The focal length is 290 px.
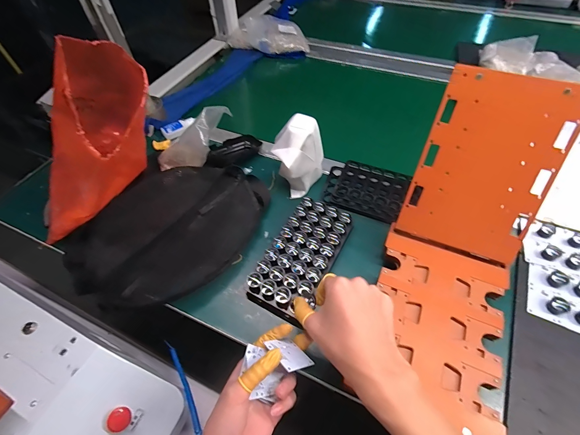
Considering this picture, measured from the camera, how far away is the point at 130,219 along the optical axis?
1.533 ft

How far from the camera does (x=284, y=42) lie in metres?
0.859

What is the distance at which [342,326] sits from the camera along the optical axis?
11.05 inches

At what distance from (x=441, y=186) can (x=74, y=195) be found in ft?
1.765

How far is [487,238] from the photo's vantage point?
1.324 feet

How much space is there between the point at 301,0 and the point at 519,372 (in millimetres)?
1346

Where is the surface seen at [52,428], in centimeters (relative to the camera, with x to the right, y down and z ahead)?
(-30.3, 26.9, 36.7)

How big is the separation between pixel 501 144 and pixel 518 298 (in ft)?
0.723

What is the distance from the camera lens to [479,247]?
409 mm

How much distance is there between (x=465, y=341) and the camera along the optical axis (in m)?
0.357

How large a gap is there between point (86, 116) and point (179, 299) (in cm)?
35.6

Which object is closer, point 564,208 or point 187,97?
point 564,208

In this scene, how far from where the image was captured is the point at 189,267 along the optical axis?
1.476 feet

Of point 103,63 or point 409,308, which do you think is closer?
point 409,308

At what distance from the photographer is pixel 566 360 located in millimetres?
363

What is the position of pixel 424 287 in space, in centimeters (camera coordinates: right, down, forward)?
(18.6, 9.7, 40.0)

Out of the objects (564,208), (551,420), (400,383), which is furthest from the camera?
(564,208)

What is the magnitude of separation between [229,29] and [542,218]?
1005 mm

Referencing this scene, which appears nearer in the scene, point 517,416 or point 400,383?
point 400,383

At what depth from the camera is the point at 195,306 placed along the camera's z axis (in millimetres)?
425

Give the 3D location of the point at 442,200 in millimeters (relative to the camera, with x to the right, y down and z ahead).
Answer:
(219, -24, 413)

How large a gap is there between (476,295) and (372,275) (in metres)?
0.138

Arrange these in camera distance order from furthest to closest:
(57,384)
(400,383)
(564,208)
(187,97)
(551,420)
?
1. (187,97)
2. (564,208)
3. (57,384)
4. (551,420)
5. (400,383)
